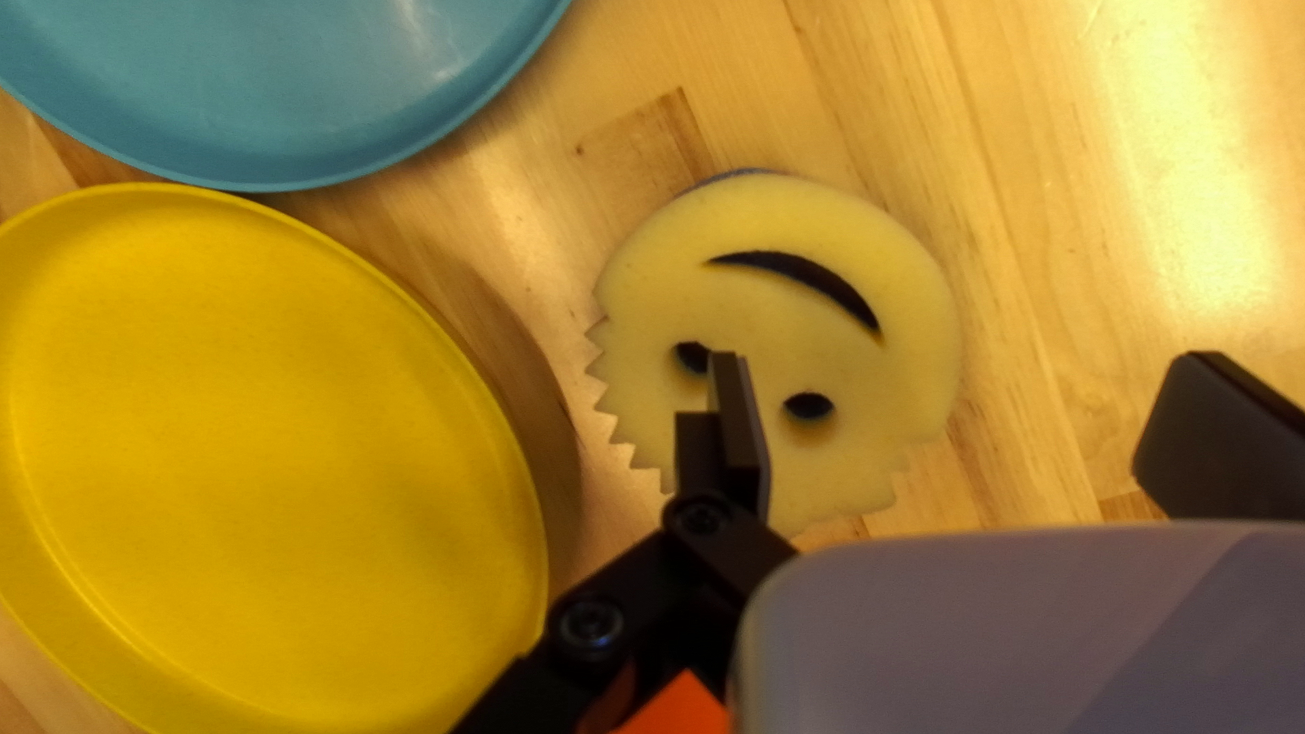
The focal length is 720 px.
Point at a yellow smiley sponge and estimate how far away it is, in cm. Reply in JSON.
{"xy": [768, 271], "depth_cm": 18.9}
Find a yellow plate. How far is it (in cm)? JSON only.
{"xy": [274, 574], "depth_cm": 30.1}
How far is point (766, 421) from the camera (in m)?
0.202
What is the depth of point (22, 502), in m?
0.306
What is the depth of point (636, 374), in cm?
20.4
